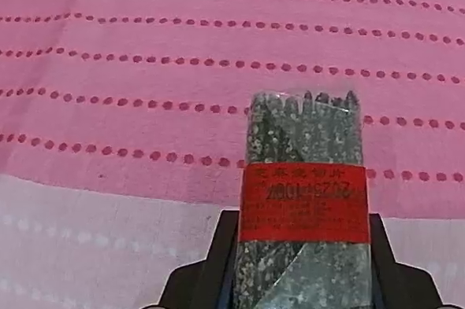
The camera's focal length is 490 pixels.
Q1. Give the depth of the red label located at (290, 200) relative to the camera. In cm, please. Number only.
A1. 10

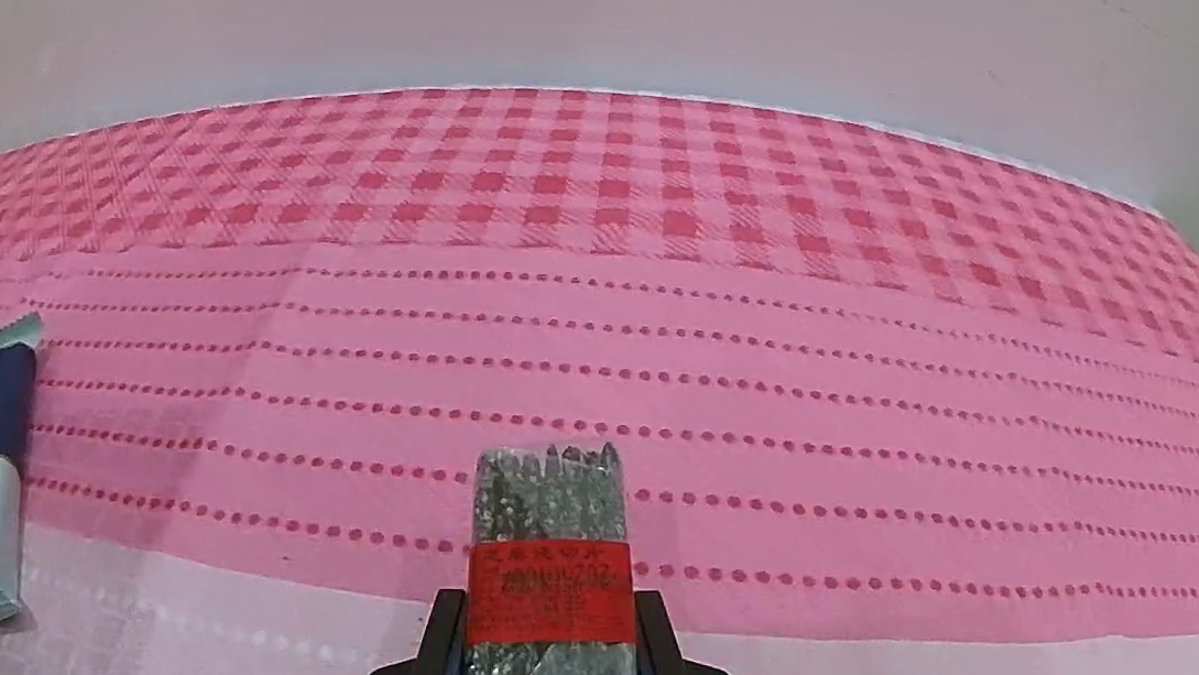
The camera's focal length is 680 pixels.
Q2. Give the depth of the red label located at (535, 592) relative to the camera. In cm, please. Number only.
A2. 10

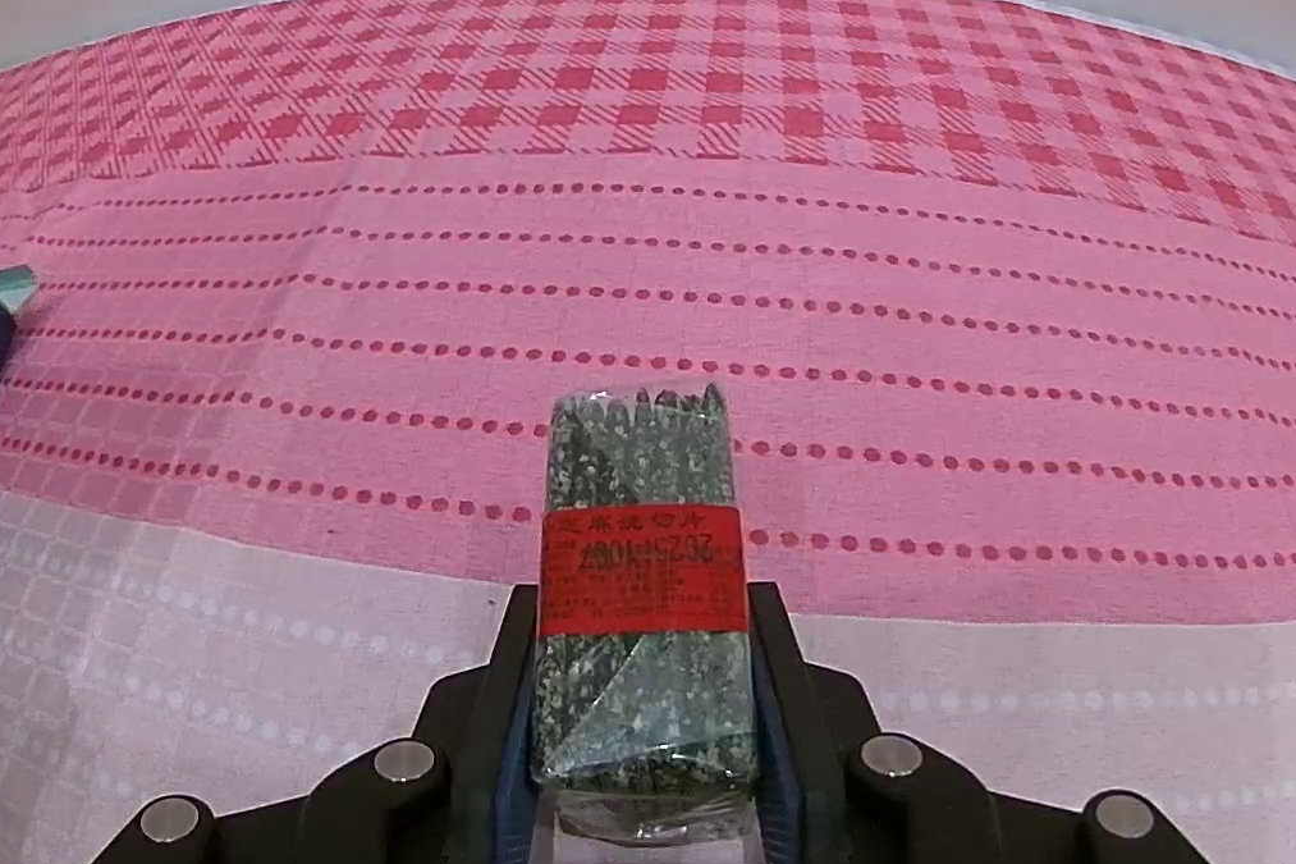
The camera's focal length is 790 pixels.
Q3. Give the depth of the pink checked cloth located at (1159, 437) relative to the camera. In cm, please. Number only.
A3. 15

